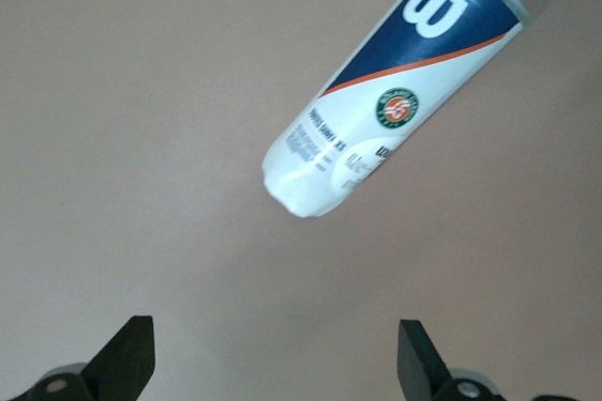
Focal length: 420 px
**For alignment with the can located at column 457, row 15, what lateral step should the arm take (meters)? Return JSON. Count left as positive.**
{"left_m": -0.103}

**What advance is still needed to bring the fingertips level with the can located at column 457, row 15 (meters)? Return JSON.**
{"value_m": 0.098}

